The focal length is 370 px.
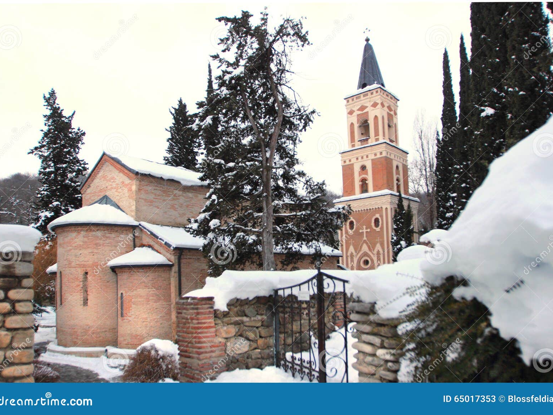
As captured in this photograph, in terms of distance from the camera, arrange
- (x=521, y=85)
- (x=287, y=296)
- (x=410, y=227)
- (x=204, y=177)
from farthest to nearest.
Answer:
(x=410, y=227), (x=204, y=177), (x=521, y=85), (x=287, y=296)

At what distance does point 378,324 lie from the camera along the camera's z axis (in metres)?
3.14

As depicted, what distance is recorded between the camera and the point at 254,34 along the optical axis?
474 inches

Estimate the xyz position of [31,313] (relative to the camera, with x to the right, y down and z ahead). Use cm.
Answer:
(-259, 111, 391)

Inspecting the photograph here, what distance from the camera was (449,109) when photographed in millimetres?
20553

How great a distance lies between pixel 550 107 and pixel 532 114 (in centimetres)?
31

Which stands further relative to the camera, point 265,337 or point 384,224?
point 384,224

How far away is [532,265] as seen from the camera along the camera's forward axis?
6.12ft

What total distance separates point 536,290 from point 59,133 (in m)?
26.5

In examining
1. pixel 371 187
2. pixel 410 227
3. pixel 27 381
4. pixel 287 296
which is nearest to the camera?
pixel 27 381

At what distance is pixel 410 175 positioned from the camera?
28.6 m

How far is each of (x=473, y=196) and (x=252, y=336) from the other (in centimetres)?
334

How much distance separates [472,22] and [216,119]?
26.7 ft

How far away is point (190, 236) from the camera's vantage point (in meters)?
15.1

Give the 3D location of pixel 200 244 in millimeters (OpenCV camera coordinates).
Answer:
(-2927, 1421, 14297)

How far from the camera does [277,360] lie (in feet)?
15.4

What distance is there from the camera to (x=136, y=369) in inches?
327

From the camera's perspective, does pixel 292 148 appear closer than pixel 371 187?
Yes

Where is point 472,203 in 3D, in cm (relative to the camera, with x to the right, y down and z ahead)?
(127, -3, 240)

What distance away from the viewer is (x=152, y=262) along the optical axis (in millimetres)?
13394

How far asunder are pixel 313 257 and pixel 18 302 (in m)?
9.86

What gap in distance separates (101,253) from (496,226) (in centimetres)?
1446
